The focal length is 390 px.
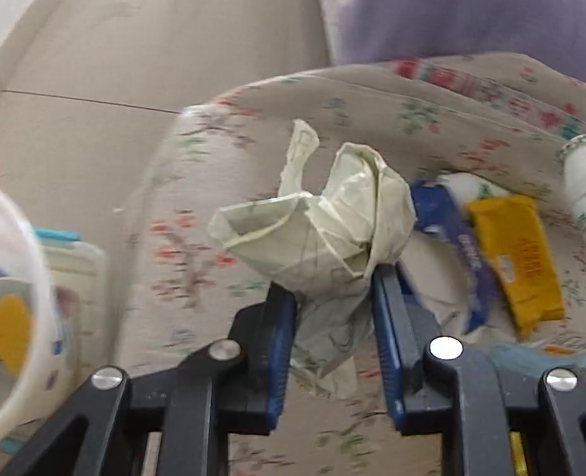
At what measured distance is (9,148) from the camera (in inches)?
20.62

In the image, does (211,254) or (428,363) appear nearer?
(428,363)

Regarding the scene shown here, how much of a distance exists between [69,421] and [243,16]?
977mm

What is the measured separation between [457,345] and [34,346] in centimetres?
22.3

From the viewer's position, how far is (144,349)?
0.197 metres

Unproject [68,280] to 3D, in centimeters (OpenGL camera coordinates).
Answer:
(-24.6, -5.4, -37.5)

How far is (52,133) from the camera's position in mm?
565

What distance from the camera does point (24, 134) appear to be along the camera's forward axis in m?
0.543

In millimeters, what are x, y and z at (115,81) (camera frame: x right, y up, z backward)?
(-348, 283, -648)

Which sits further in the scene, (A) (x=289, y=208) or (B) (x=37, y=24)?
(B) (x=37, y=24)

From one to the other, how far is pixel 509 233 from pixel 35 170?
2.144 ft

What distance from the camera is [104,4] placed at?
2.373ft

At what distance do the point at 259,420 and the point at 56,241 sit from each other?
1.338ft

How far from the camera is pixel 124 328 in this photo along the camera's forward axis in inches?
7.98

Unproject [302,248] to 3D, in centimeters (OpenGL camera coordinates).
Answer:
(0.2, -0.3, -9.8)

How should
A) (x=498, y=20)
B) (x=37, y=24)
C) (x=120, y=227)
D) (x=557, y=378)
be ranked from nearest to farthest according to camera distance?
(x=557, y=378)
(x=498, y=20)
(x=120, y=227)
(x=37, y=24)

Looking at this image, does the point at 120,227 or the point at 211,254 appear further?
the point at 120,227

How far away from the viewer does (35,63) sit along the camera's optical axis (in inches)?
23.73

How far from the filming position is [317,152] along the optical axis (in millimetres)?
289

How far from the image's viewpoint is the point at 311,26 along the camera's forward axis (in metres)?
0.914

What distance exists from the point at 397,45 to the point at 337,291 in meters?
0.233

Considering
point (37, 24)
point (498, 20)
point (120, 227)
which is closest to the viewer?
point (498, 20)

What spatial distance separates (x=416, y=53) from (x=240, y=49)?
2.071ft
